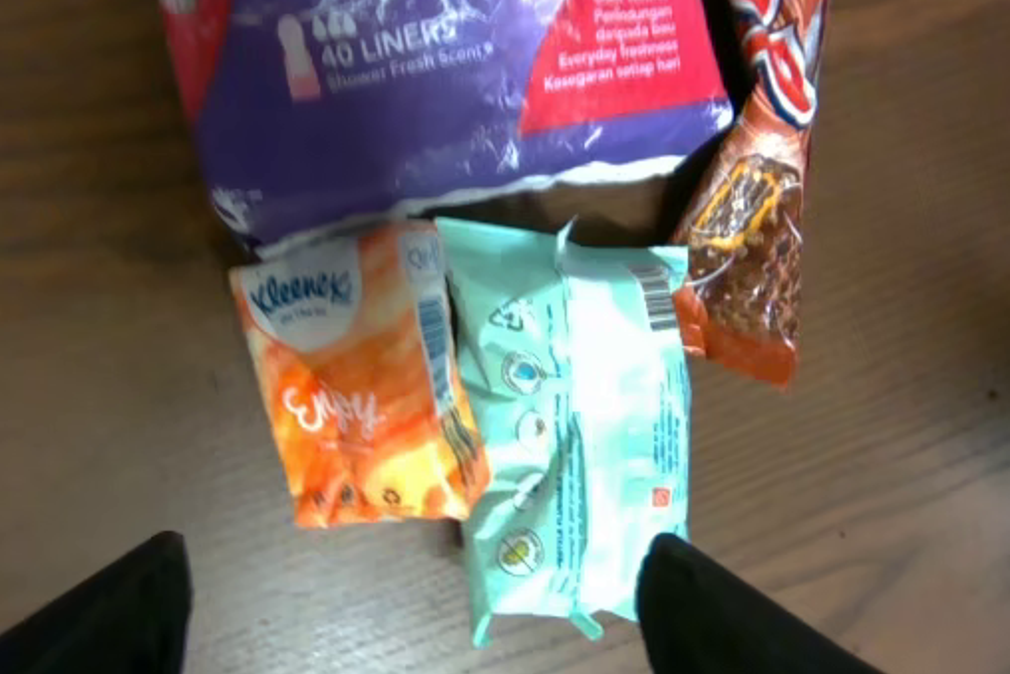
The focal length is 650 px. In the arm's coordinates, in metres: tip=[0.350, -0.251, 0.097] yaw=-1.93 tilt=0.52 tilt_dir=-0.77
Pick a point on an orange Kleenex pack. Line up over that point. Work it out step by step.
Orange Kleenex pack: pixel (340, 303)
Where the gripper would land: (344, 477)
Offset right in the picture ~ -0.003 m
Offset up in the picture ~ 0.043 m
Picture right, in the arm's axes = (cos(yaw), sin(yaw)) = (cos(-1.93), sin(-1.93)) = (-0.352, -0.936)
Picture up, in the arm's axes = (-sin(yaw), cos(yaw)) = (0.936, -0.352)
Move = offset right * picture right + offset up * picture up = -0.003 * (-0.352, -0.936) + 0.043 * (0.936, -0.352) = (0.041, -0.012) m
New position = tip + move = (0.350, -0.251) + (0.041, -0.012) = (0.391, -0.263) m
Length of the move = sqrt(0.041**2 + (-0.012)**2) = 0.043 m
Lined up before moving (within 0.02 m)? 0.043 >= 0.02, so no
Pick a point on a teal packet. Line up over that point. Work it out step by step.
Teal packet: pixel (571, 350)
Where the gripper would land: (344, 477)
Offset right in the picture ~ 0.060 m
Offset up in the picture ~ 0.032 m
Picture right, in the arm's axes = (cos(yaw), sin(yaw)) = (cos(-1.93), sin(-1.93)) = (-0.352, -0.936)
Picture up, in the arm's axes = (-sin(yaw), cos(yaw)) = (0.936, -0.352)
Move = offset right * picture right + offset up * picture up = 0.060 * (-0.352, -0.936) + 0.032 * (0.936, -0.352) = (0.009, -0.067) m
New position = tip + move = (0.350, -0.251) + (0.009, -0.067) = (0.359, -0.318) m
Length of the move = sqrt(0.009**2 + (-0.067)**2) = 0.068 m
Lined up before moving (within 0.02 m)? 0.068 >= 0.02, so no
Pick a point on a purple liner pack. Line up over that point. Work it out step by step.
Purple liner pack: pixel (390, 98)
Where the gripper would land: (344, 477)
Offset right in the picture ~ 0.005 m
Offset up in the picture ~ 0.087 m
Picture right, in the arm's axes = (cos(yaw), sin(yaw)) = (cos(-1.93), sin(-1.93)) = (-0.352, -0.936)
Picture up, in the arm's axes = (-sin(yaw), cos(yaw)) = (0.936, -0.352)
Move = offset right * picture right + offset up * picture up = 0.005 * (-0.352, -0.936) + 0.087 * (0.936, -0.352) = (0.080, -0.035) m
New position = tip + move = (0.350, -0.251) + (0.080, -0.035) = (0.430, -0.286) m
Length of the move = sqrt(0.080**2 + (-0.035)**2) = 0.087 m
Lined up before moving (within 0.02 m)? 0.087 >= 0.02, so no
